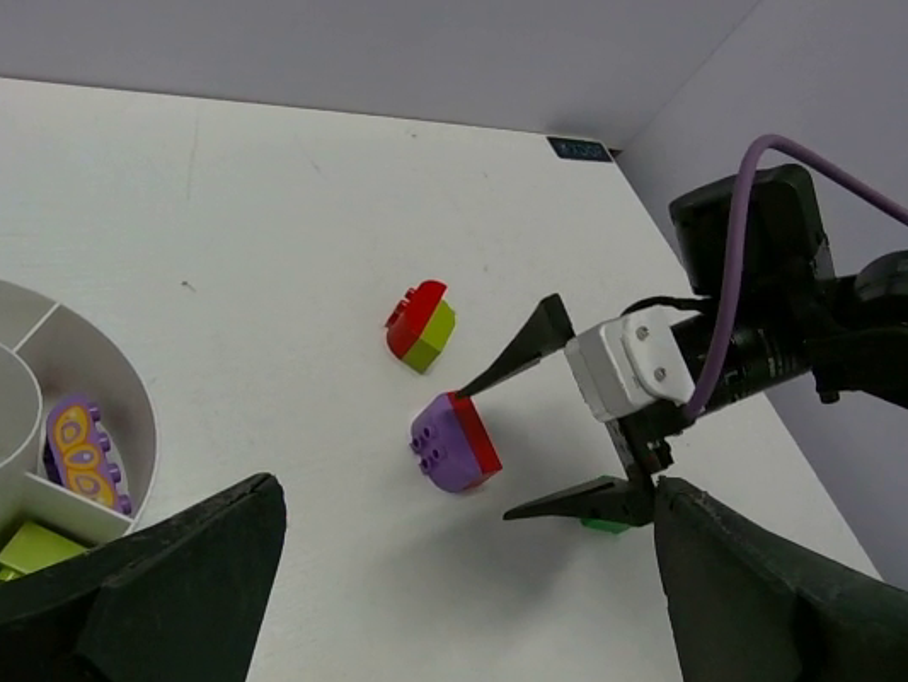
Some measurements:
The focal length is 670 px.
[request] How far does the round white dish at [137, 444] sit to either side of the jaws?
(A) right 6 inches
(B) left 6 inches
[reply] B
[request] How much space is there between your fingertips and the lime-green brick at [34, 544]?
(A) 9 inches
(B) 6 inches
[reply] A
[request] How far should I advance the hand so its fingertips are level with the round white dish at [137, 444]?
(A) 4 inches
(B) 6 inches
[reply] A
